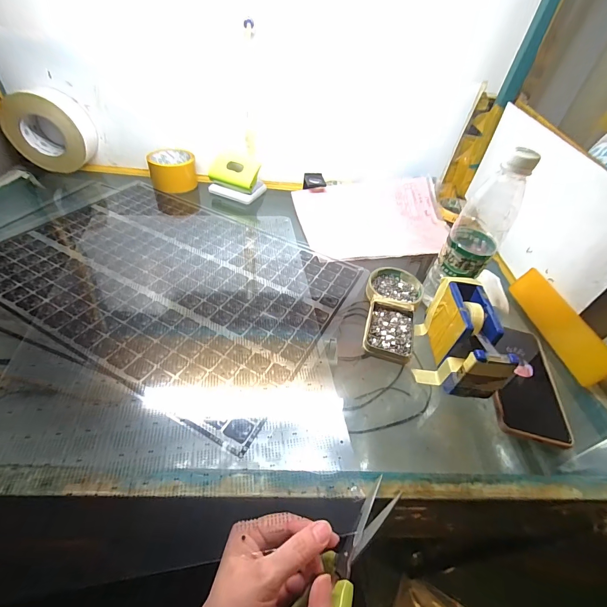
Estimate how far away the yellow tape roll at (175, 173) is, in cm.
65.2
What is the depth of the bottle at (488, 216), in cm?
41.6
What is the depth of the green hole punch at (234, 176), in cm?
66.1
